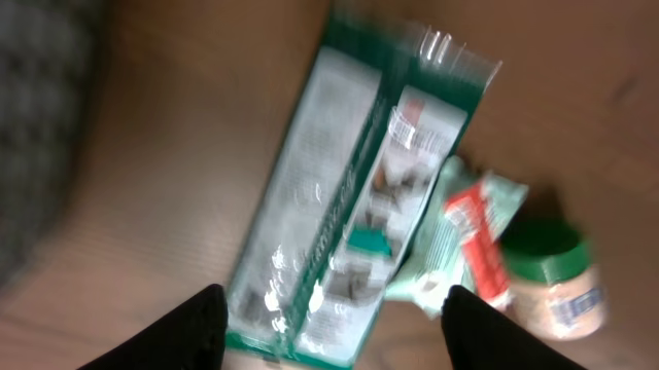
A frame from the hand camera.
Distance of the spot at (218, 110) from the lens (inches)? -> 10.3
How far back from the lens is the spot at (173, 212) (inches)? -> 10.9
how far between the spot at (179, 38) and the spot at (42, 218)
Measure in inches. -> 6.3
